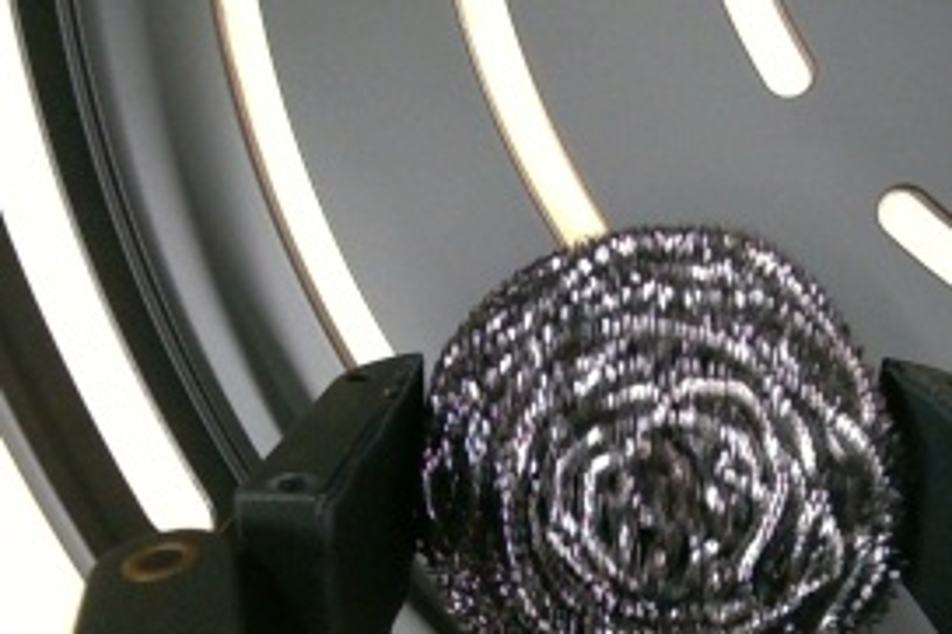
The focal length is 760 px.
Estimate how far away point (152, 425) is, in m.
0.132
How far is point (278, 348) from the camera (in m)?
0.128
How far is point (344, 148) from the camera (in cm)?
12.7
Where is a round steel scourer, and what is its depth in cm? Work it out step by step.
Position in the image: (659, 548)
Edge pixels: (425, 478), (890, 478)
Span in the image = 890 - 425 = 465 px
Real span ≈ 4.7 cm
Depth = focal length * real span / span in the image = 760 * 4.7 / 465 = 7.7 cm
